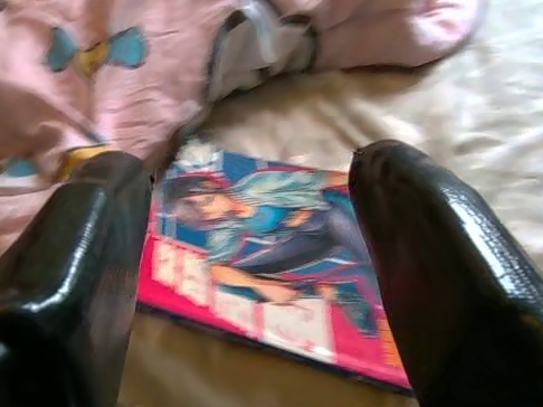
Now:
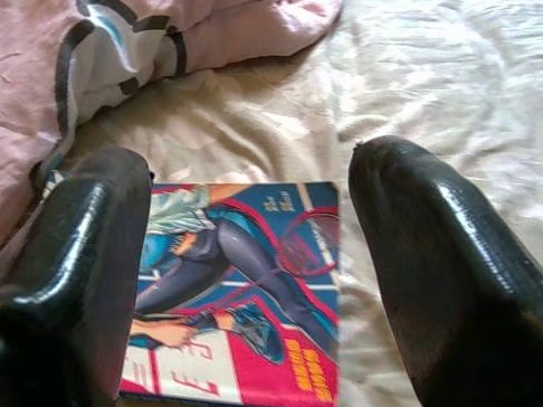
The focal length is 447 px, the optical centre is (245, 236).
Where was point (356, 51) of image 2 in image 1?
[483, 72]
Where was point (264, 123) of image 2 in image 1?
[381, 126]
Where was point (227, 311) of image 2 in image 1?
[330, 284]
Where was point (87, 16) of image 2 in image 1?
[243, 6]
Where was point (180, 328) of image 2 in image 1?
[287, 289]
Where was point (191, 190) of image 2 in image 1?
[308, 173]
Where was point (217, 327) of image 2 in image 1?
[319, 295]
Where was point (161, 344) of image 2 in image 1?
[268, 300]
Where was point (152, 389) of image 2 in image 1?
[256, 335]
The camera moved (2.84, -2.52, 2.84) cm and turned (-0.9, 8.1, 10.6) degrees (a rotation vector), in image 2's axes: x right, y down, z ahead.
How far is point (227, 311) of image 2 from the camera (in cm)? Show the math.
Match in image 1: (330, 284)
Lens distortion: small
Corrected for the turn = (330, 284) rotated by (0.9, -8.1, -10.6) degrees = (273, 266)
Parallax in x = 273 - 227 = 46 px
Pixels from centre = 273 - 245 = 28 px
Depth = (focal length × move right - pixels from centre × move ahead) / parallax = (447 × 2.84 - 28 × 2.84) / 46 = (1269.48 - 79.52) / 46 = 1189.96 / 46 = 25.9 cm
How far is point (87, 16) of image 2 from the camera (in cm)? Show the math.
Match in image 1: (243, 6)
Lens distortion: small
Corrected for the turn = (243, 6) rotated by (0.9, -8.1, -10.6) degrees = (135, 3)
Parallax in x = 135 - 87 = 48 px
Pixels from centre = 135 - 245 = -110 px
Depth = (focal length × move right - pixels from centre × move ahead) / parallax = (447 × 2.84 - (-110) × 2.84) / 48 = (1269.48 - (-312.4)) / 48 = 1581.88 / 48 = 33.0 cm
